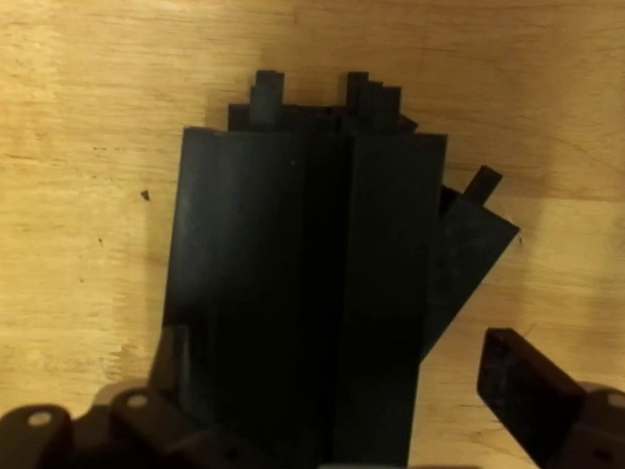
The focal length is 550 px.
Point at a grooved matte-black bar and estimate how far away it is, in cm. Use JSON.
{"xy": [391, 295], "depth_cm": 16.2}
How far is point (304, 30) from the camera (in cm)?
20.7
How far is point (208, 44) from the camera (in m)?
0.21
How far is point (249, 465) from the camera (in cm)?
8.7
